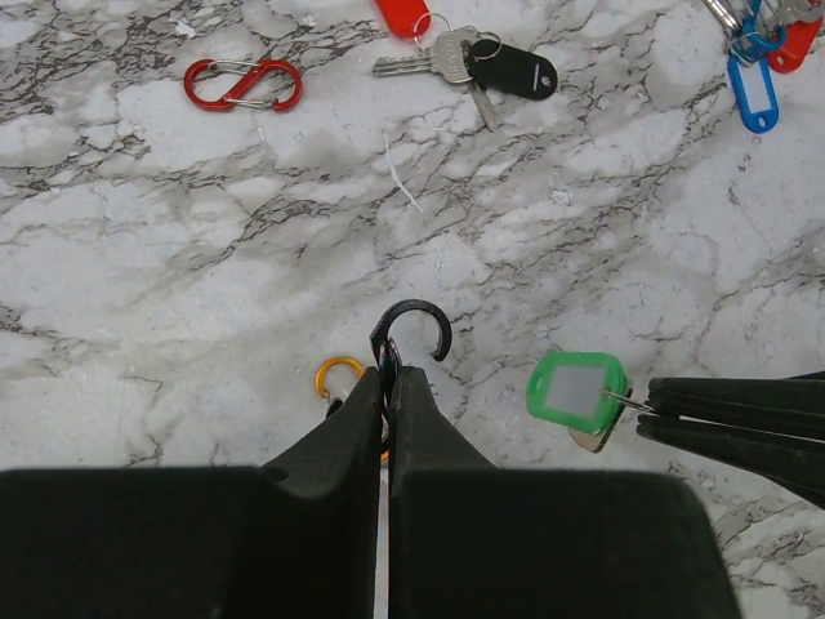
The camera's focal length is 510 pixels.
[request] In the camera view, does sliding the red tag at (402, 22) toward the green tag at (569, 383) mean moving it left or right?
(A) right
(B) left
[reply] A
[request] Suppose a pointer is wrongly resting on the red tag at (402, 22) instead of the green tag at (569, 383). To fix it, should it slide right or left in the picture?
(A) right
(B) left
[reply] A
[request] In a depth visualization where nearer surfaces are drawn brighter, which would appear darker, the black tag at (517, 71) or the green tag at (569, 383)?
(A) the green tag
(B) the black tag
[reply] B
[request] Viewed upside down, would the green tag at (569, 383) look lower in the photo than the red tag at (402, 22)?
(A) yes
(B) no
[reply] B
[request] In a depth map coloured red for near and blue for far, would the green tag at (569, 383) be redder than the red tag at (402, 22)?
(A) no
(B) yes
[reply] B
